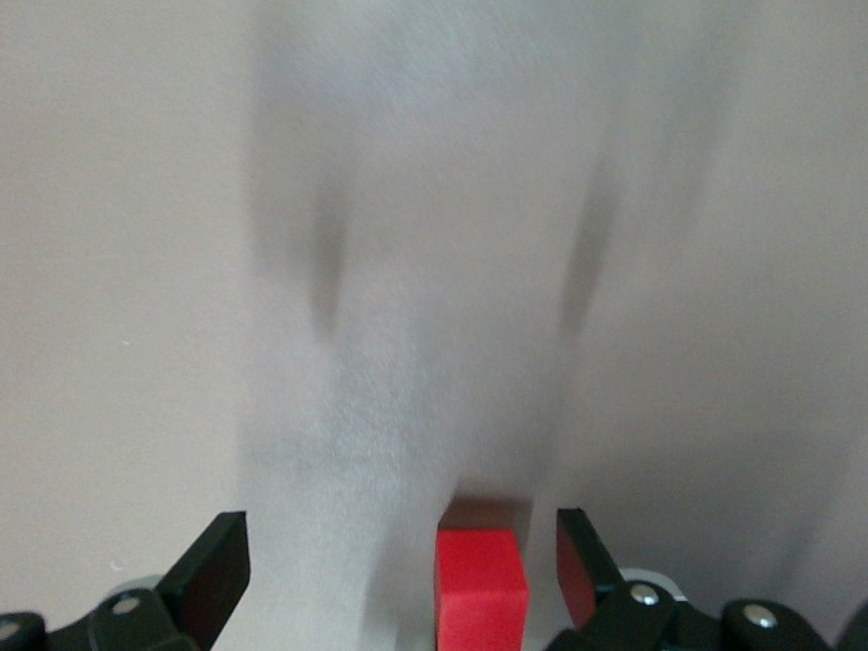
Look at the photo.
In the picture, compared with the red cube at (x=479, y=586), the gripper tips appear higher.
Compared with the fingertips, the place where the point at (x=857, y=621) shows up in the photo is lower.
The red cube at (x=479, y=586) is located 5.6 centimetres from the end effector's fingertips.
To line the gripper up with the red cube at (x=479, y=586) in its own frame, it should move 2.7 centimetres to the right and 4.1 centimetres down.
